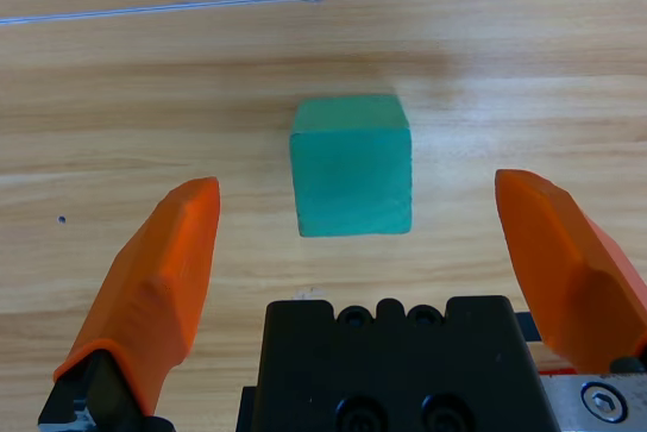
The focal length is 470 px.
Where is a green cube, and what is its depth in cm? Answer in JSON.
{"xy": [350, 141], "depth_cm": 15.4}
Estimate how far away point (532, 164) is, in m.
0.198
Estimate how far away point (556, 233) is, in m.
0.104
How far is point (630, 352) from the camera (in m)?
0.082
